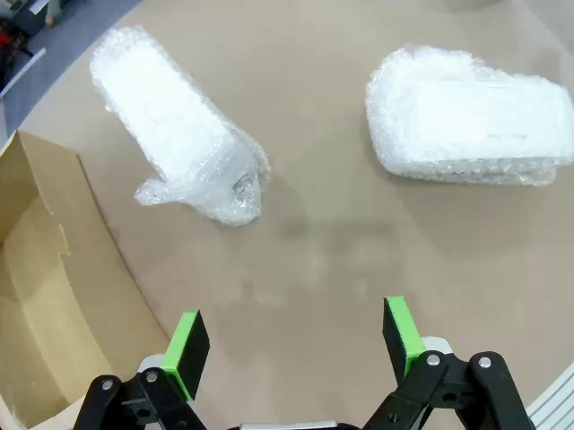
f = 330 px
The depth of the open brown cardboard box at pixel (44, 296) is 29 centimeters.
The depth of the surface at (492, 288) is 22 centimeters.
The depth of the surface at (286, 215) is 25 centimeters.
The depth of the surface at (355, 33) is 26 centimeters.
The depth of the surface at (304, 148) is 26 centimeters.
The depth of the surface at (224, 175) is 20 centimeters.
